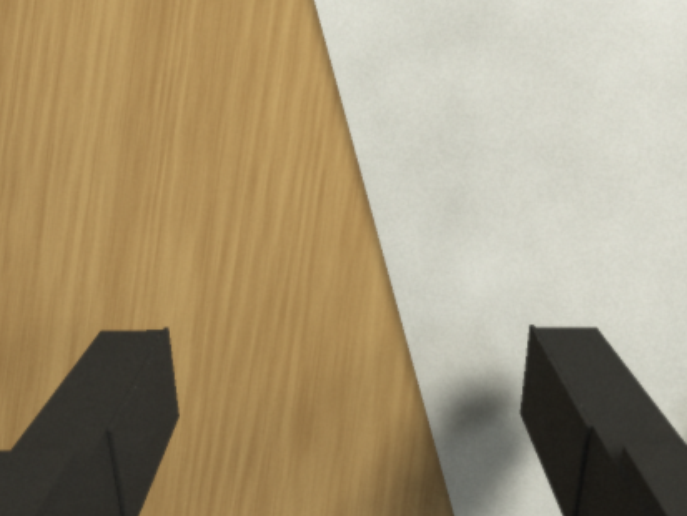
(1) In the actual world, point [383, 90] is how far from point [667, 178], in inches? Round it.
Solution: approx. 3 inches
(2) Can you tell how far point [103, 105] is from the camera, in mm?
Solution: approx. 158 millimeters
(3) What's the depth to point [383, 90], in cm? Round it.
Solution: approx. 14 centimeters
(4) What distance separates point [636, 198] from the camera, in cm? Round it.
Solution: approx. 14 centimeters
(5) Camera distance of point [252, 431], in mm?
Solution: approx. 156 millimeters
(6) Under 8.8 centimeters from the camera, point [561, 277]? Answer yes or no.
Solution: no
